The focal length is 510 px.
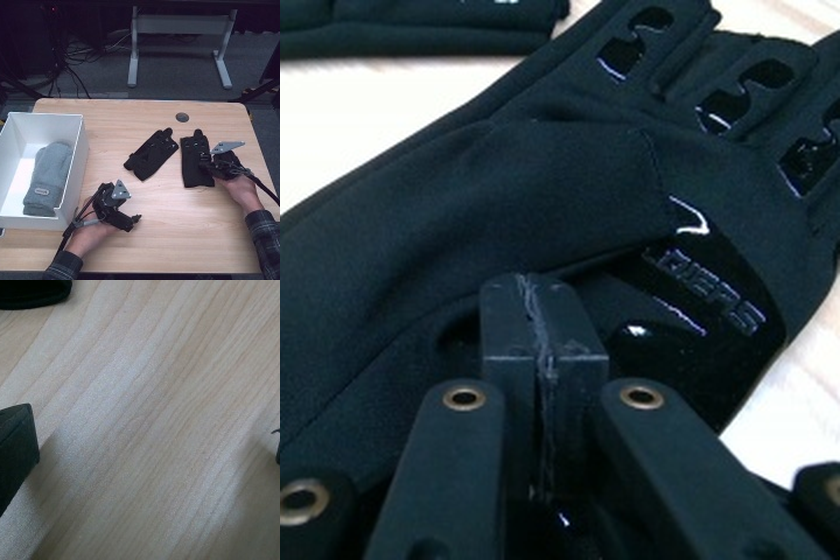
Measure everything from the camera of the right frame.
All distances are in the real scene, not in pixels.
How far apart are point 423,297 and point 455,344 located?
11mm

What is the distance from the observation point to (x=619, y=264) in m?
0.112

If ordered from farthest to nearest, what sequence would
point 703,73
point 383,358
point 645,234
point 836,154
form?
point 703,73, point 836,154, point 645,234, point 383,358

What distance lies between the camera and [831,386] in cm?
12.8

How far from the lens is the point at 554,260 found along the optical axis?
10.7cm

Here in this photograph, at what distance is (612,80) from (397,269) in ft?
0.291

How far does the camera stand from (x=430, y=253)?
0.098 m

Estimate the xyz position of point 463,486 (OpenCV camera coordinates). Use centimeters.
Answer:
(-1.0, 2.2, 5.3)

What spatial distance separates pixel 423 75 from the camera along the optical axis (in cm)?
15.3

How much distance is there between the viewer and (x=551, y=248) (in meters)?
0.107

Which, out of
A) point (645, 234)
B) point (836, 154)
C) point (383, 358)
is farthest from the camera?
point (836, 154)

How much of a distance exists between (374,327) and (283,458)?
0.090 ft

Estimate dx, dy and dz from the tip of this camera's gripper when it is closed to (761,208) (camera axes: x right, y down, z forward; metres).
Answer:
(0.054, -0.022, 0.010)

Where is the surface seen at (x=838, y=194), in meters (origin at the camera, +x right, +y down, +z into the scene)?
(0.063, -0.020, 0.128)

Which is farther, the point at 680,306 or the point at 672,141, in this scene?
the point at 672,141

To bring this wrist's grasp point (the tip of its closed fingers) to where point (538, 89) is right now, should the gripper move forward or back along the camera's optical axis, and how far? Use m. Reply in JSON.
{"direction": "forward", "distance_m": 0.030}

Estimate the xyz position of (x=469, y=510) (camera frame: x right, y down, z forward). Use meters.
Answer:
(-0.009, 0.023, 0.050)

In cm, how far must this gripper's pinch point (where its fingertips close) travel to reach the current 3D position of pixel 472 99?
7.0

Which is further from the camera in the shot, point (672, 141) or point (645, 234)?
point (672, 141)

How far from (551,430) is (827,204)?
89 mm

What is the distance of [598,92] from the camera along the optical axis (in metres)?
0.146

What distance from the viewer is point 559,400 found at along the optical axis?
75 millimetres

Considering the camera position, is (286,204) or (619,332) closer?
(619,332)

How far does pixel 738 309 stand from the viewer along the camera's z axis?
0.346 feet

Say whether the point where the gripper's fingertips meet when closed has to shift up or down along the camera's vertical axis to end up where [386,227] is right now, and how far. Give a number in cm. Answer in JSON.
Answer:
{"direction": "up", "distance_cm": 1.7}

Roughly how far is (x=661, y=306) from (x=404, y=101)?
9.8cm
